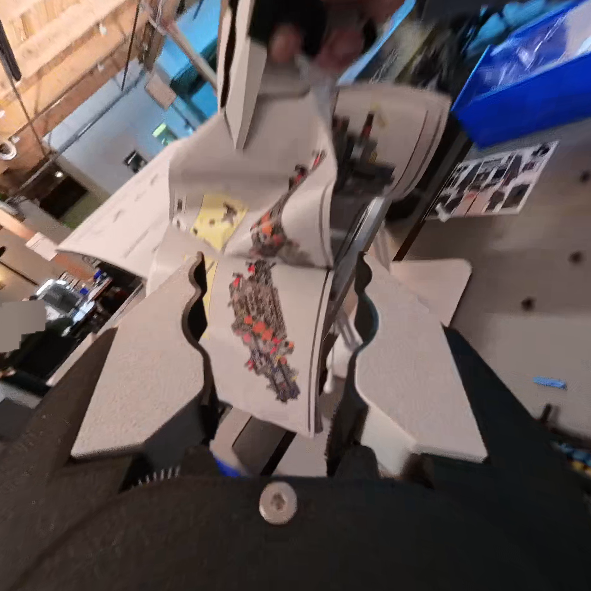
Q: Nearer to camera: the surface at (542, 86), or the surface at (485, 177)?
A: the surface at (542, 86)
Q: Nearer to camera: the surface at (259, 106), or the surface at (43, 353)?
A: the surface at (259, 106)
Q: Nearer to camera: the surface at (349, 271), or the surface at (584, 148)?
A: the surface at (349, 271)
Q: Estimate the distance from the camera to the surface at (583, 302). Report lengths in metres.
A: 0.343 m
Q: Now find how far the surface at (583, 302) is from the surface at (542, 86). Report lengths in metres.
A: 0.358 m
